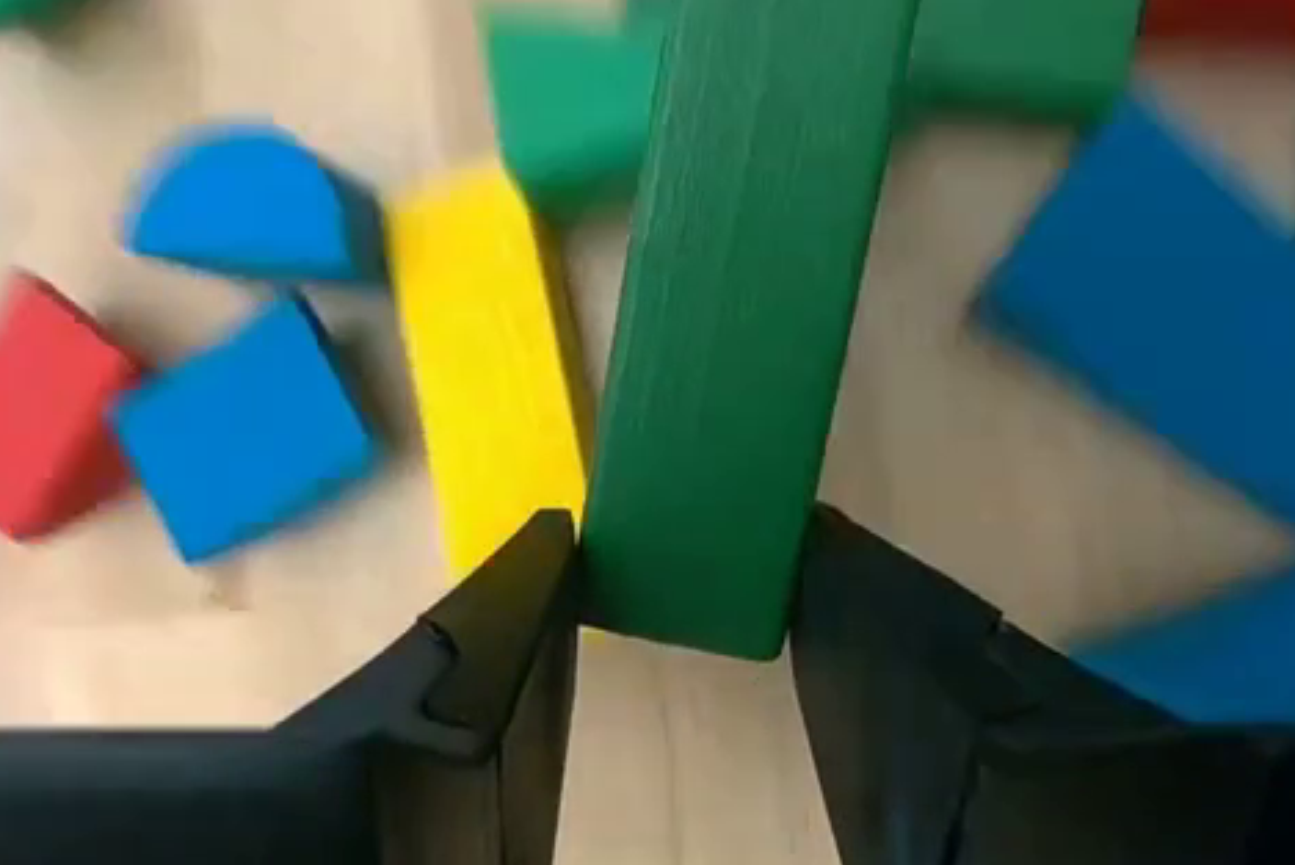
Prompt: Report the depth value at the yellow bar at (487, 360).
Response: 5.3 in

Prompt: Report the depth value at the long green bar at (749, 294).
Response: 3.6 in

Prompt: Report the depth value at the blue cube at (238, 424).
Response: 5.5 in

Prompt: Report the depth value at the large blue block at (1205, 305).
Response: 4.5 in

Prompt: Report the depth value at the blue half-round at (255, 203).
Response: 5.2 in

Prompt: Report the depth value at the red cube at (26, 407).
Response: 5.9 in

